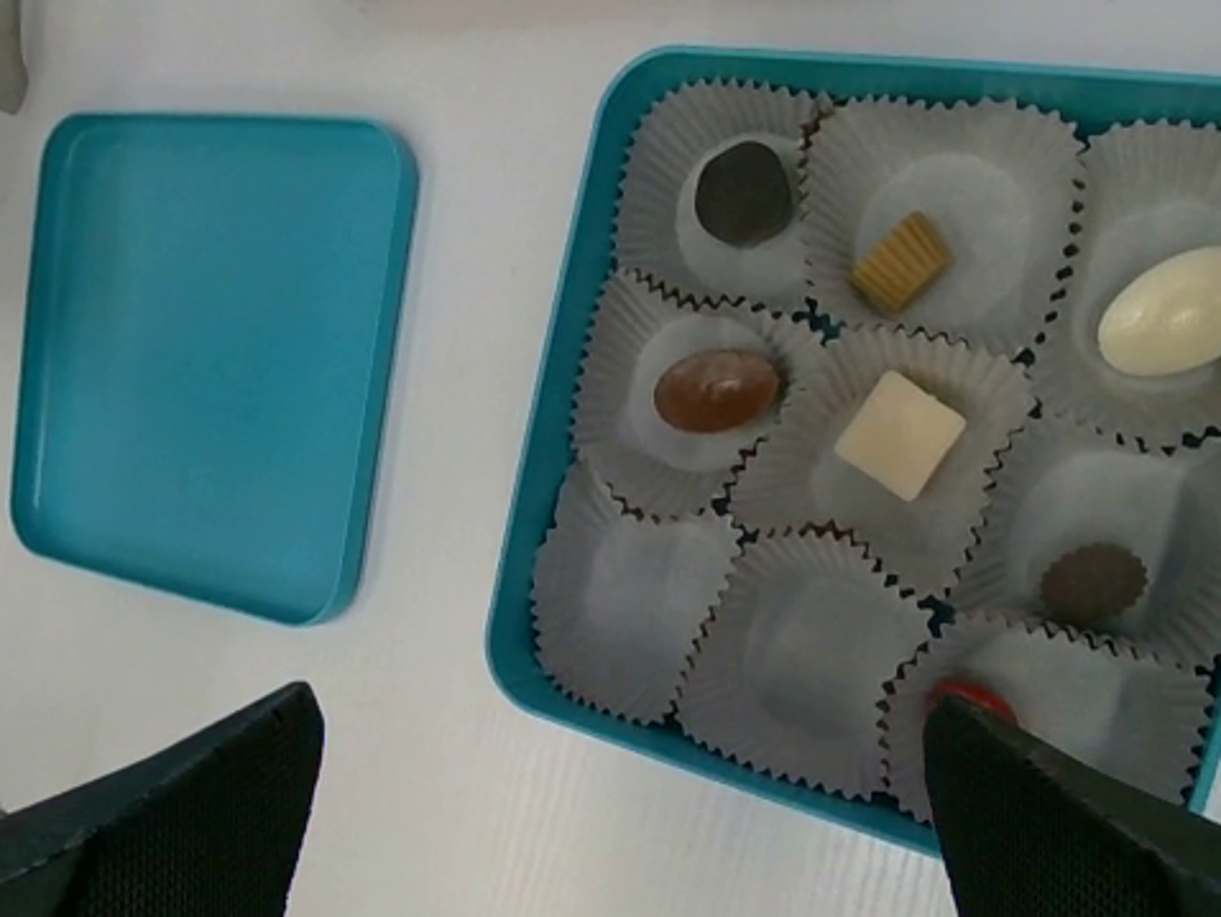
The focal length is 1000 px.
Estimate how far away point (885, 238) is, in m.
0.271
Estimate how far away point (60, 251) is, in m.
0.427
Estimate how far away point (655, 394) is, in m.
0.306
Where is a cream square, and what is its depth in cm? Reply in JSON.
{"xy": [902, 432], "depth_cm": 27.3}
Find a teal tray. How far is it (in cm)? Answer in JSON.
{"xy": [1089, 95], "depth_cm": 23.5}
